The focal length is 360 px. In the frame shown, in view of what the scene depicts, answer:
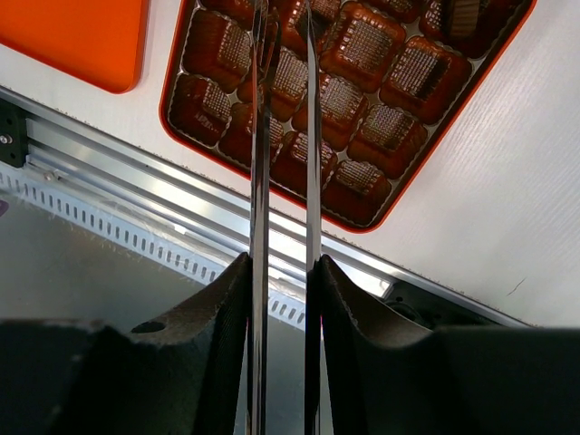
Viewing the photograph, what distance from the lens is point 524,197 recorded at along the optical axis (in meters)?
0.27

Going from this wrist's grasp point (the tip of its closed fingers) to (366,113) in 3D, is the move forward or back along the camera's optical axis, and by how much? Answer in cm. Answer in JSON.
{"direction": "forward", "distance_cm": 10.9}

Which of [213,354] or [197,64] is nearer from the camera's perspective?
[213,354]

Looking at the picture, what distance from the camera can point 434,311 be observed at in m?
0.34

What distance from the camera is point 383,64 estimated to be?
24.2 centimetres

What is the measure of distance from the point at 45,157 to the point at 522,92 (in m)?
0.45

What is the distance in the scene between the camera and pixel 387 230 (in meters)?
0.32

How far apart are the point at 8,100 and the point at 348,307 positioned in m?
0.43

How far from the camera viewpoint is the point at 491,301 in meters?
0.33

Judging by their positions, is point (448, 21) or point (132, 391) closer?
point (132, 391)

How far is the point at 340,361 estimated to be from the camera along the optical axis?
0.08 m

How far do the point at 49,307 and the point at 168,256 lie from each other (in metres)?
0.25

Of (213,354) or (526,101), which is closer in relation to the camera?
(213,354)

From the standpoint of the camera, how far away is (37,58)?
32.0cm

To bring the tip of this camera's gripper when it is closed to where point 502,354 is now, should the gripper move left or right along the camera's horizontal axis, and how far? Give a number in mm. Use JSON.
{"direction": "right", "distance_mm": 22}

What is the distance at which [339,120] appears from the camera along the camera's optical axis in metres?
0.27

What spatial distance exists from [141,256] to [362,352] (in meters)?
0.41

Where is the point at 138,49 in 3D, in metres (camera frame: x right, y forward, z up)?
(-0.127, 0.292, 0.139)

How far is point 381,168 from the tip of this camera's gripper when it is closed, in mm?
128

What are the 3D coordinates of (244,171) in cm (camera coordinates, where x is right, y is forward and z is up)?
(-3.5, 26.6, 3.4)

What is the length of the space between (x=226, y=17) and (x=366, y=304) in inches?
8.40

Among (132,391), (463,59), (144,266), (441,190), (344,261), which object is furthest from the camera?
(144,266)

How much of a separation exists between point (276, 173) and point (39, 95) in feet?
0.87

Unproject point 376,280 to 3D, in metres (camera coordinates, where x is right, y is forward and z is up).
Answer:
(0.083, 0.347, -0.062)

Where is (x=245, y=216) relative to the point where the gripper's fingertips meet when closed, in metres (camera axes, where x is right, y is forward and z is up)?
(-0.043, 0.202, 0.019)

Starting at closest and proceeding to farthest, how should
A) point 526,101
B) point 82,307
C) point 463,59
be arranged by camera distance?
point 463,59 → point 526,101 → point 82,307

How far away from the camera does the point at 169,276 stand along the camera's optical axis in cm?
41.9
